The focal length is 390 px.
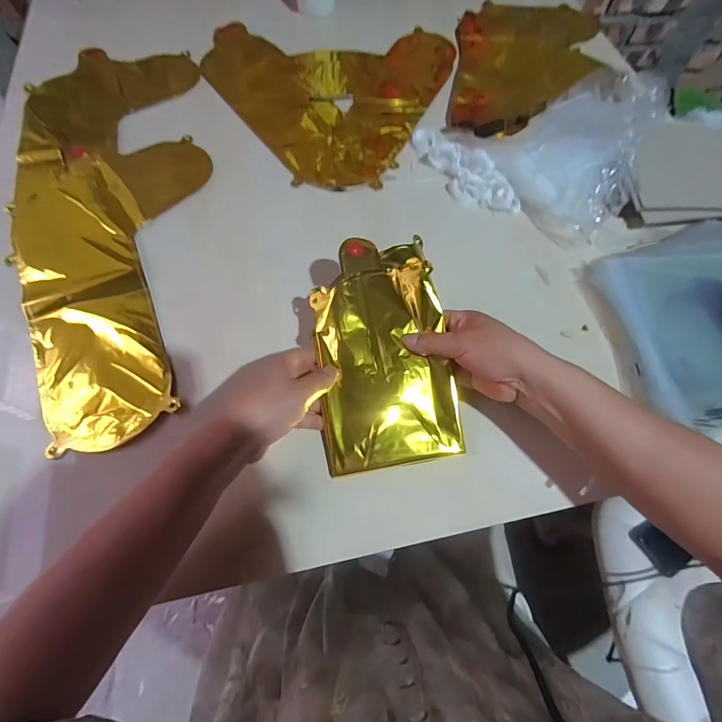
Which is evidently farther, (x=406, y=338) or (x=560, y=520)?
(x=560, y=520)

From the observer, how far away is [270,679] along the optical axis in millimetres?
354

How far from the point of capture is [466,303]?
0.51m

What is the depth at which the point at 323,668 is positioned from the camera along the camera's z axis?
1.063 ft

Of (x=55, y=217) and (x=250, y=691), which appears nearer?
(x=250, y=691)

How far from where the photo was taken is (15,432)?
1.460ft

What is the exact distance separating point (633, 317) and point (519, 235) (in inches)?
6.43

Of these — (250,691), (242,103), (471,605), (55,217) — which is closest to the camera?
(250,691)

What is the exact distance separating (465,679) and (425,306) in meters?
0.30

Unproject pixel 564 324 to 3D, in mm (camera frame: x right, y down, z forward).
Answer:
(235, -42, 454)

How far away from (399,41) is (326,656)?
2.916ft

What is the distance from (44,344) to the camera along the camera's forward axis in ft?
1.33

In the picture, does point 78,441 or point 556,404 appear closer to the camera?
point 556,404

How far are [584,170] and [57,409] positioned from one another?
669 mm

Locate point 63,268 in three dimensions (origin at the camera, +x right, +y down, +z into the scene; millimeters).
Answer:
(-338, -106, 449)

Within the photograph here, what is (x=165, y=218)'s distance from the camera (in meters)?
0.49

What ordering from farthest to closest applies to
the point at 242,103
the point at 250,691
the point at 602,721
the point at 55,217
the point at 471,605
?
the point at 242,103 → the point at 55,217 → the point at 471,605 → the point at 250,691 → the point at 602,721

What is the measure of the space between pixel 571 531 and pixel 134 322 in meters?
1.15

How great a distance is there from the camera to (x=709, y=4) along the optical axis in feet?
3.33

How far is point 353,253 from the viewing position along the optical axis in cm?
39.6

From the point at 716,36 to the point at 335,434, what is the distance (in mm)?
1568

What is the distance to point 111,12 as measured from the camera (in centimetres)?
70.9

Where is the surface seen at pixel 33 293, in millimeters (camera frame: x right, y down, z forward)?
(-355, -73, 428)
